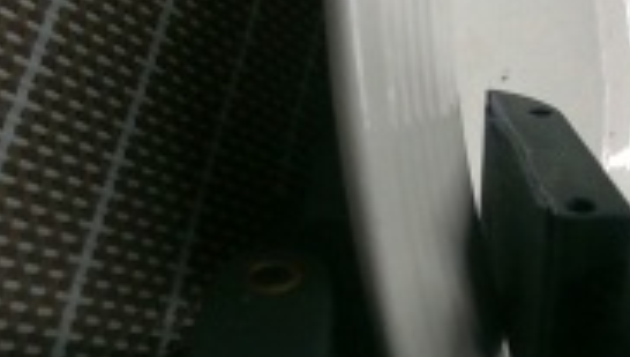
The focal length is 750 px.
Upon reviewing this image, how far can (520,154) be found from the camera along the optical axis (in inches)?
3.22

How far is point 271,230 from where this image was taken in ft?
0.307

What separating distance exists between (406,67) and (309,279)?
0.86 inches

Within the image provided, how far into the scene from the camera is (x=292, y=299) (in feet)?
0.231

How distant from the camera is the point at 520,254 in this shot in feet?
0.257

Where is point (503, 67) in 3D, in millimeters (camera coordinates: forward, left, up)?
(144, -37, 22)

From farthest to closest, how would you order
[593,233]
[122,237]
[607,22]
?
[607,22] > [122,237] > [593,233]

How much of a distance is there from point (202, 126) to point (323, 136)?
0.052 feet

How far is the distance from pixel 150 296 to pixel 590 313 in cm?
5.0

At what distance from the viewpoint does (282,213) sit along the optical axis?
0.095 metres

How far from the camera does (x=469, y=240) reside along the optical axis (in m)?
0.080

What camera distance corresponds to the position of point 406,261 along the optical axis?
69 mm

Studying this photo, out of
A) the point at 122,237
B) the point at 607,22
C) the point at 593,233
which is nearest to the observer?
the point at 593,233

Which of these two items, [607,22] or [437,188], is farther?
[607,22]

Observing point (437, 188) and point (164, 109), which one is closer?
point (437, 188)

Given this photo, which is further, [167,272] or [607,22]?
[607,22]

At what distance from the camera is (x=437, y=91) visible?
7.4cm

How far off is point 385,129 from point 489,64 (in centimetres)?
7.8

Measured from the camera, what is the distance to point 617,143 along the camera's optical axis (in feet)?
0.624

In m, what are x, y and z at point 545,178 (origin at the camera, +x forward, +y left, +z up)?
(0.077, -0.024, 0.000)

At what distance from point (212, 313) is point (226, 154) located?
36 mm

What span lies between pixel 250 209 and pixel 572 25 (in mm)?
111

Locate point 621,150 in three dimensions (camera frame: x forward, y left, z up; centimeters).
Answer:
(19.0, -8.0, 0.7)
